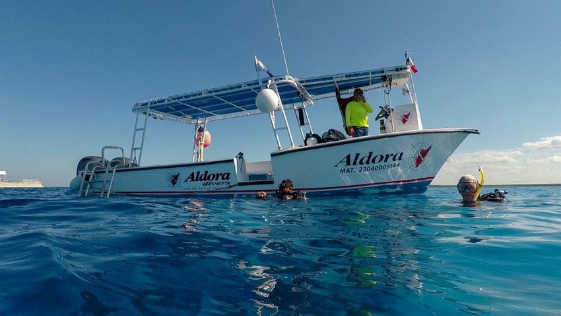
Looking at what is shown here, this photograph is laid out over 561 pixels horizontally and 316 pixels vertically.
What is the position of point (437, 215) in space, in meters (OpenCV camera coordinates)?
(2.35, 0.86, 4.18)

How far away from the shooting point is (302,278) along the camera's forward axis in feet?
5.96

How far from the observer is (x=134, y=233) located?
9.69 feet

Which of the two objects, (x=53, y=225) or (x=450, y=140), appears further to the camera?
(x=450, y=140)

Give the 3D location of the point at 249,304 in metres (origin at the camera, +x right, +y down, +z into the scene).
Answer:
(-0.16, 0.77, 1.47)

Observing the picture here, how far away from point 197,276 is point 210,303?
385mm

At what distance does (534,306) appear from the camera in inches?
58.6

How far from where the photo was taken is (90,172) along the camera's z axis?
1091 cm

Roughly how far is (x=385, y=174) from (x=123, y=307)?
22.5 feet

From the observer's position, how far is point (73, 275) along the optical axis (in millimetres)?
1693

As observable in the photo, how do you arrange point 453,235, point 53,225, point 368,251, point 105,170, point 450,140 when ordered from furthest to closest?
point 105,170 > point 450,140 > point 53,225 > point 453,235 > point 368,251

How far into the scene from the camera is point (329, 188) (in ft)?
24.9

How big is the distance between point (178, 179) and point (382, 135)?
665cm

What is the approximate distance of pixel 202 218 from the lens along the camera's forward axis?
421cm

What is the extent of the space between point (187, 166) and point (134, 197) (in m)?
2.06

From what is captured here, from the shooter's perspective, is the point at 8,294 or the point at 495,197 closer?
the point at 8,294

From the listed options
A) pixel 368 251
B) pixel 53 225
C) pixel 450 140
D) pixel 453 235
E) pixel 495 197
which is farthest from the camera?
pixel 450 140

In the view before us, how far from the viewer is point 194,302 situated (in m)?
1.48

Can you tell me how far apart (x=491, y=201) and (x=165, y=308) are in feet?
21.5

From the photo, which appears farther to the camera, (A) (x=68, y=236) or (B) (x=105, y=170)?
(B) (x=105, y=170)

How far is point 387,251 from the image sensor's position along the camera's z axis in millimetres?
2416

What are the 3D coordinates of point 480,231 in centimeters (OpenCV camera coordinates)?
(224, 82, 313)

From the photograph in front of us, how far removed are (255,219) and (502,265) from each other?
2.85 m
